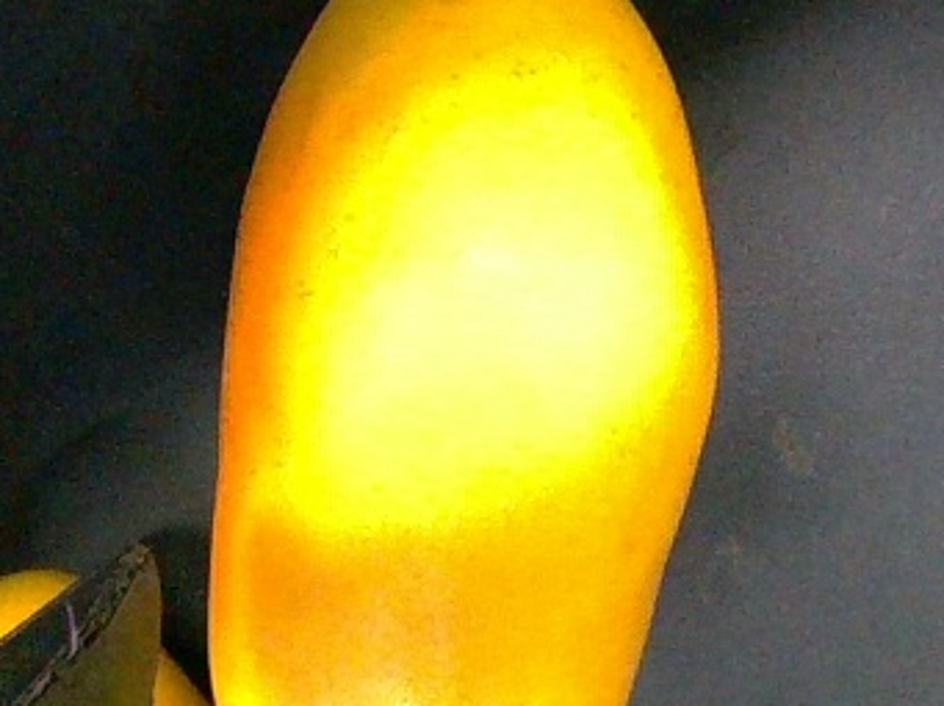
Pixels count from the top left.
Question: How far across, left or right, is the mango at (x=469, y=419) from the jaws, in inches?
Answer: For the mango at (x=469, y=419): 0.5 in left.

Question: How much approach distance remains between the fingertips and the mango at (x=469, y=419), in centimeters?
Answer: 1.7 cm or so.

